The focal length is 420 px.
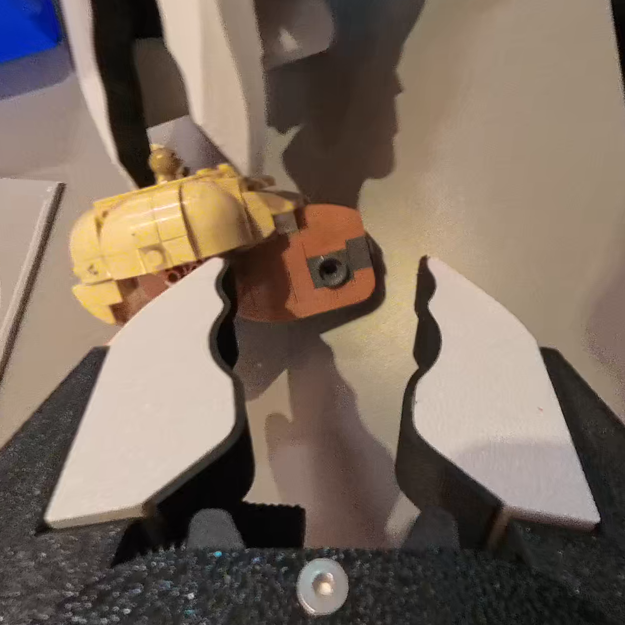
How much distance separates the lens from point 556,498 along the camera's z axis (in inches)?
2.42

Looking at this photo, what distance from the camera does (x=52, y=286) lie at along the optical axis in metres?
0.241

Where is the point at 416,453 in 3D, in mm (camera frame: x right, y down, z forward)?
(18, 23, 70)

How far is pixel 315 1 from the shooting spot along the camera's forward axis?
0.141 meters

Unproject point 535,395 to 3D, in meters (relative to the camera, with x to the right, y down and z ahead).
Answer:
(0.042, 0.015, 0.078)

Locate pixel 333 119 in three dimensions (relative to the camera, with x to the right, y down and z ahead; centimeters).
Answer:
(1.1, -9.5, 20.3)

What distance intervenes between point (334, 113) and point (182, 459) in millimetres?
184

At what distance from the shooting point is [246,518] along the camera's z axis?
178mm

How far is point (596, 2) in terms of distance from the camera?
0.564 feet

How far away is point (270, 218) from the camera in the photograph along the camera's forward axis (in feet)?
0.471

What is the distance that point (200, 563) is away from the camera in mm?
53

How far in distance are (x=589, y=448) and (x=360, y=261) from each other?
0.101m

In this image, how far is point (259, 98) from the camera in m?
0.124

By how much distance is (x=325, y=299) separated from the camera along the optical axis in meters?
0.158
